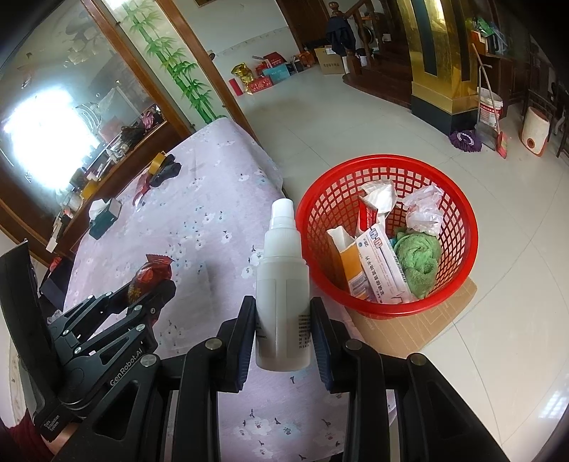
> What's the camera depth reading for the green cloth @ column 418, row 259?
Around 23.1 centimeters
> What's the camera depth reading for the white spray bottle @ column 282, row 280?
Around 10.6 centimeters
> What's the camera depth reading for pixel column 287, row 297?
Around 10.5 centimeters
> What's the camera depth reading for pixel column 239, row 142?
Around 49.1 centimeters
> What's the camera depth reading for the cardboard sheet @ column 408, row 330?
Around 28.8 centimeters
> What's the camera depth reading for pixel column 112, row 320?
Around 28.8 centimeters
> Estimate the camera's range to pixel column 243, row 310.
Around 10.2 centimeters
> Give the range difference of pixel column 157, row 112 relative to pixel column 314, row 412.
Around 58.4 centimeters
